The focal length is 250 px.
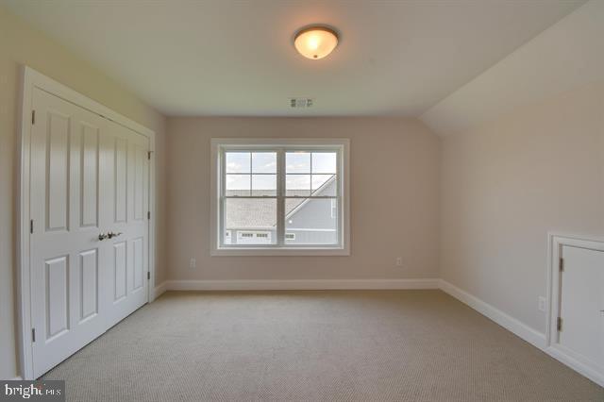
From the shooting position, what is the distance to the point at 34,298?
1.75 m

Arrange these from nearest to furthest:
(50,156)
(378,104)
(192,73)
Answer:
(50,156) < (192,73) < (378,104)

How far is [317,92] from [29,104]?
235 centimetres

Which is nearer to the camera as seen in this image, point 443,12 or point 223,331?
point 443,12

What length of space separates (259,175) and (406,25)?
2588 mm

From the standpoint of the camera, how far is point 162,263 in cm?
351

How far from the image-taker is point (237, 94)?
2830 mm

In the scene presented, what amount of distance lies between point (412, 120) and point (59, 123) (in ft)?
12.9

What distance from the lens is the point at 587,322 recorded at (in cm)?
192

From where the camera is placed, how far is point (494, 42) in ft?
6.16

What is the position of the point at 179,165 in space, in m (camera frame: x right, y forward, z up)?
(-1.73, 3.60, 0.50)

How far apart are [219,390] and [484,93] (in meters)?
3.46

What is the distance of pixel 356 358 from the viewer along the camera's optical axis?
2.07 metres

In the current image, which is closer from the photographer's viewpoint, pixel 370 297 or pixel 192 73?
pixel 192 73

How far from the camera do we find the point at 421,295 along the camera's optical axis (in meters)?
3.42

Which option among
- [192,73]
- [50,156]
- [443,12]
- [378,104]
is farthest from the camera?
[378,104]

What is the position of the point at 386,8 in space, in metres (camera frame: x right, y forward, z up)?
(0.51, 1.55, 1.18)

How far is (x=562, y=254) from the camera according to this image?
2082 mm

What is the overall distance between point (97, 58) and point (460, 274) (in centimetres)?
452

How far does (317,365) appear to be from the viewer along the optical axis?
6.49 ft

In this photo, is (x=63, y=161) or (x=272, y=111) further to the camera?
(x=272, y=111)

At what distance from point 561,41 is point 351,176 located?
2334 millimetres

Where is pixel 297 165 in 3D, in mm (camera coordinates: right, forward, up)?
(-63, 3783, 528)
